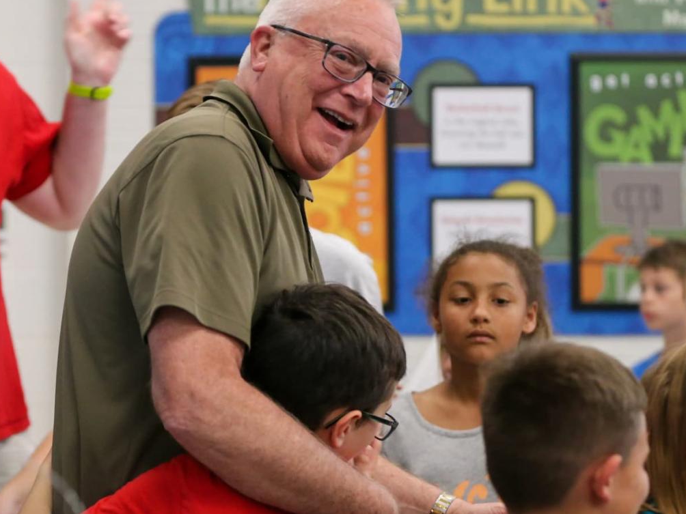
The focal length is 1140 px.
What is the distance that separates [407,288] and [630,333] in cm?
88

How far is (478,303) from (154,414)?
121cm

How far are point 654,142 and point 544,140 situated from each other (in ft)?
1.40

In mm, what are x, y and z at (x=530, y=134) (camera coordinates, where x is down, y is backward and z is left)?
(-476, -4469, -728)

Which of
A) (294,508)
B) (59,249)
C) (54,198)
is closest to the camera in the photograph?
(294,508)

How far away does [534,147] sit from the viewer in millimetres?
4474

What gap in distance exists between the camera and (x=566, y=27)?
4.50 meters

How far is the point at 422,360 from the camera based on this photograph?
4.03 meters

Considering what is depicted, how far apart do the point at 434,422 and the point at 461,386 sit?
0.12 m

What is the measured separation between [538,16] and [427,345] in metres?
1.36

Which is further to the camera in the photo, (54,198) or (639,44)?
(639,44)

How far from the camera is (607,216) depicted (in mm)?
4467

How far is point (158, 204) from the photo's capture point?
1.36m

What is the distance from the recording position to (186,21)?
4.41m

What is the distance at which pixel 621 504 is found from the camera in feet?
5.03

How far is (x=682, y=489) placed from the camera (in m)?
2.03

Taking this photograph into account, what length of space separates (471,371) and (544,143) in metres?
2.14

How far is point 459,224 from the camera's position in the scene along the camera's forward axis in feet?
14.5

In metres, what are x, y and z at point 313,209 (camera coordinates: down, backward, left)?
(-0.18, -4.37, 0.11)

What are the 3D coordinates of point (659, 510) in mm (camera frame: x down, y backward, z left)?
(441, -2012, -550)

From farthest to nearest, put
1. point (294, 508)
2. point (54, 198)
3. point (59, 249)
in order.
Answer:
point (59, 249) > point (54, 198) > point (294, 508)

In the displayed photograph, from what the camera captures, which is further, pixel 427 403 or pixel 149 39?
pixel 149 39

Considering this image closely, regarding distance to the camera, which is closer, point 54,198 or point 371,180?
point 54,198
